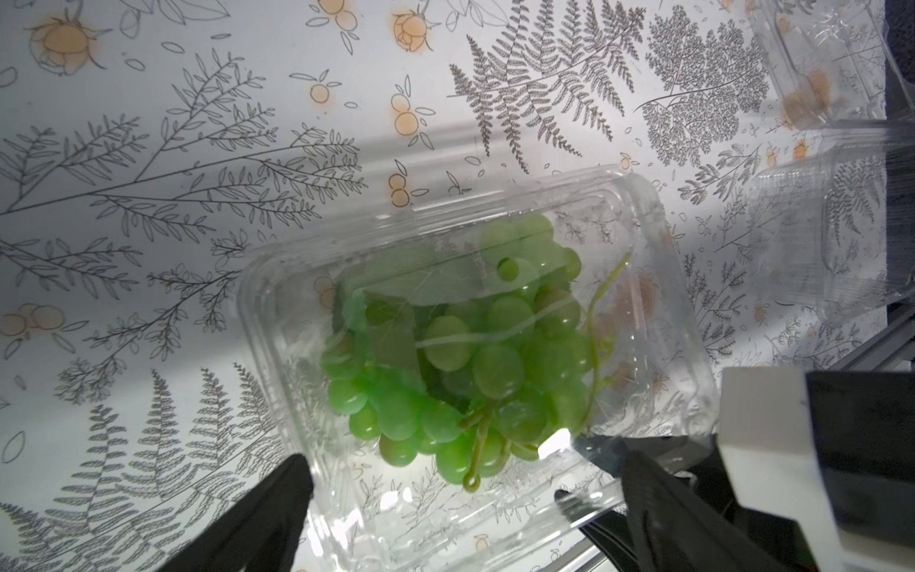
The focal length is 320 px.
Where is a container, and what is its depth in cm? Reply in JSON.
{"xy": [389, 519], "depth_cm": 18.6}
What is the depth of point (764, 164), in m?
0.286
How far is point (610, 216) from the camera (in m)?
0.228
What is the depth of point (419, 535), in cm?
19.5
